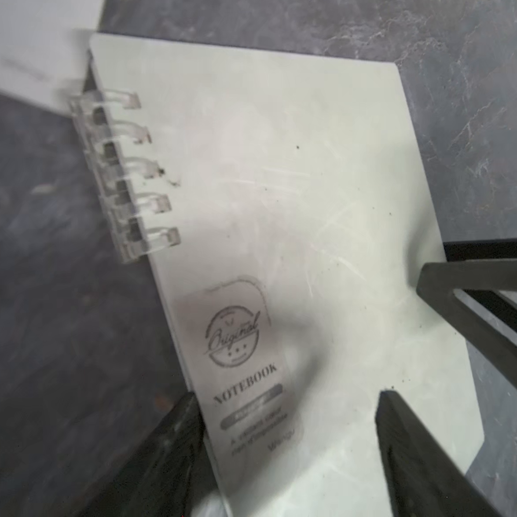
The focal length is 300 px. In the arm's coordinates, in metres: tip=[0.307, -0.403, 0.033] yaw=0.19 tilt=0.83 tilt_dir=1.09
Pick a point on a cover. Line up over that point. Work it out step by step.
Cover: pixel (294, 194)
Where the gripper would land: (262, 398)
Offset right in the image ≈ 0.011 m
Offset up in the image ≈ 0.072 m
Image right, in the arm's axes = (cos(yaw), sin(yaw)) = (cos(0.19), sin(0.19)) = (0.982, 0.189)
Image up, in the arm's axes = (-sin(yaw), cos(yaw)) = (-0.189, 0.982)
Move = offset right * image right + offset up * image up = 0.011 * (0.982, 0.189) + 0.072 * (-0.189, 0.982) = (-0.003, 0.073) m
New position = tip + move = (0.307, -0.403) + (-0.003, 0.073) = (0.304, -0.330) m
Length of the move = sqrt((-0.003)^2 + 0.073^2) = 0.073 m
Lined up before moving (within 0.02 m)? 0.073 >= 0.02, so no
